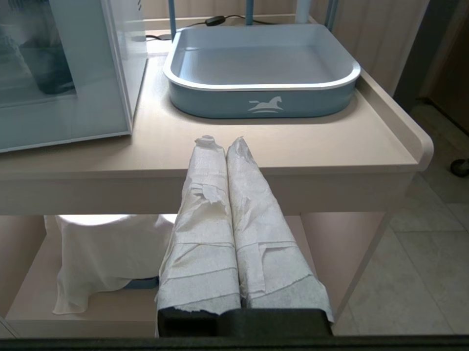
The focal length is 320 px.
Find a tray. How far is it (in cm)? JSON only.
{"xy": [260, 71], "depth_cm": 69.5}
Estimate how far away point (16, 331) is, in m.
0.840
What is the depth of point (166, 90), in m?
0.624
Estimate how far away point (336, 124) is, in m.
0.516
